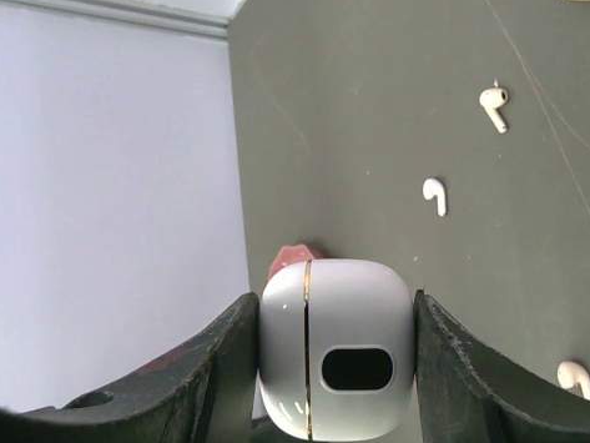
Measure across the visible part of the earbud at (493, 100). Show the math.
True span ≈ 2.4 cm
Edge pixels: (492, 122), (494, 87)
Span in the image = sqrt((494 - 492)^2 + (122 - 87)^2) = 35 px
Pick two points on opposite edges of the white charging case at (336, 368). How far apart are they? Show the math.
True span ≈ 5.2 cm
Edge pixels: (336, 260), (336, 441)
Span in the image = 441 - 260 = 181 px
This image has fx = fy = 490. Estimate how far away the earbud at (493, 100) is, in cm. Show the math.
Distance = focal length * true span / span in the image = 490 * 2.4 / 35 = 33.6 cm
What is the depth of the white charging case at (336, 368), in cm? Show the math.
Distance = focal length * true span / span in the image = 490 * 5.2 / 181 = 14.1 cm
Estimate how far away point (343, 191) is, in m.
0.527
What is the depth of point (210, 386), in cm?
8.7
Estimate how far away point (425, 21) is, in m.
0.408
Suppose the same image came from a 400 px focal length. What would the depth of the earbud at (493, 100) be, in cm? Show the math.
Distance = focal length * true span / span in the image = 400 * 2.4 / 35 = 27.4 cm
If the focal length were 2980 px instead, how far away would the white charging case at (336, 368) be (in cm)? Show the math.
Distance = focal length * true span / span in the image = 2980 * 5.2 / 181 = 85.6 cm
